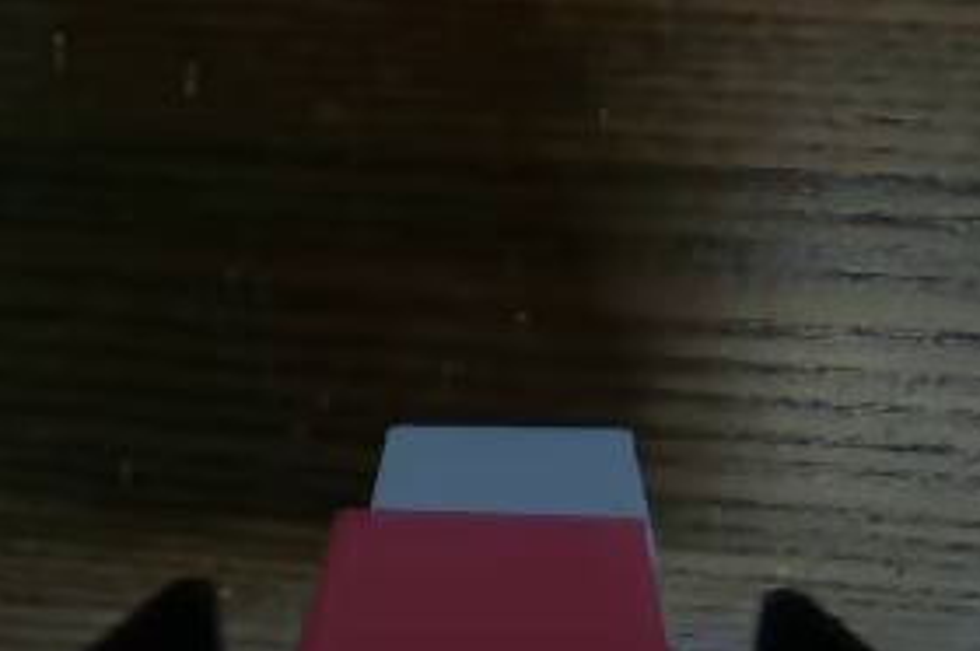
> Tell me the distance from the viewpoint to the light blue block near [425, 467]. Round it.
11 cm
